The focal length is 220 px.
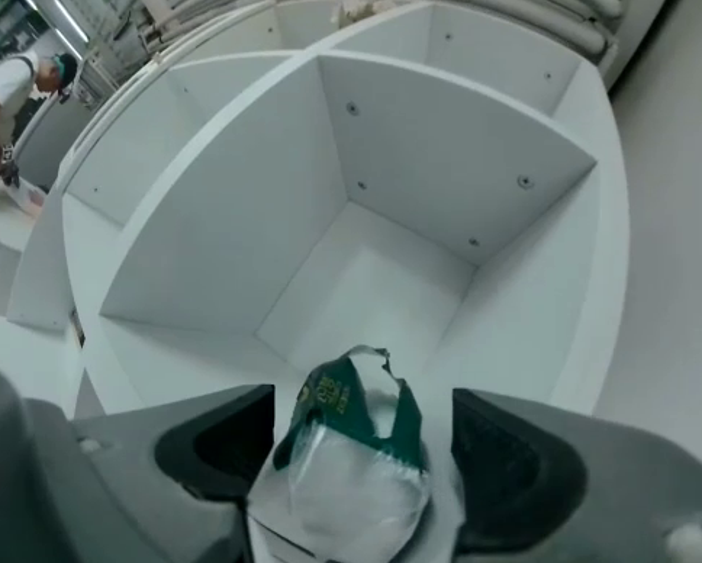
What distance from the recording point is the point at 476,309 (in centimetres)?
24.3

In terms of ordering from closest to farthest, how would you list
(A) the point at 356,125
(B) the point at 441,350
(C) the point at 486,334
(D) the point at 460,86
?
(D) the point at 460,86 → (C) the point at 486,334 → (A) the point at 356,125 → (B) the point at 441,350

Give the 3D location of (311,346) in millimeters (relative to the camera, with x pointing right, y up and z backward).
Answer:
(-62, -100, -329)

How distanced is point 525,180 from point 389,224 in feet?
0.742

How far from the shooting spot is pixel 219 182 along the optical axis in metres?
0.159

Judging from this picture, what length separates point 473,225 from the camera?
250mm

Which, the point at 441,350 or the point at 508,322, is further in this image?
the point at 441,350

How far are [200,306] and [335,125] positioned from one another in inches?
10.15

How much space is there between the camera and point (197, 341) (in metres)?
0.209

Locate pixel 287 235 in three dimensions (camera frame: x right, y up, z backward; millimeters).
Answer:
(-85, 62, -287)

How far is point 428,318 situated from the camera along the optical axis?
1.032 feet

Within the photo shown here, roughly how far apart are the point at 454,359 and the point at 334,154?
0.979ft

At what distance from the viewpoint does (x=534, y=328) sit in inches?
4.66

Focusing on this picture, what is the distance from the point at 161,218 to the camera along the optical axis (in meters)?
0.131

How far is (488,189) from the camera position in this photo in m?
0.190

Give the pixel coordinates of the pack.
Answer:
(344,415)

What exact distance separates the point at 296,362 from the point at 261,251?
17.6 centimetres

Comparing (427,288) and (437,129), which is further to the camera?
(427,288)
